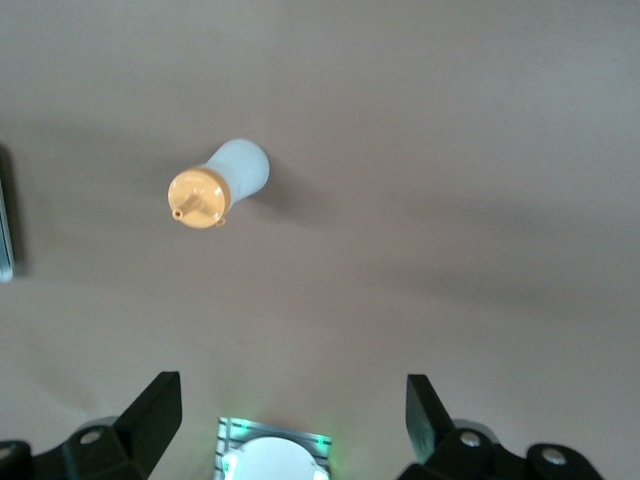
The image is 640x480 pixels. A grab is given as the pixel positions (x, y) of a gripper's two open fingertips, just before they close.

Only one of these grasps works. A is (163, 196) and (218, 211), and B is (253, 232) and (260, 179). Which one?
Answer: A

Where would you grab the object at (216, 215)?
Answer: [[168, 181], [205, 230]]

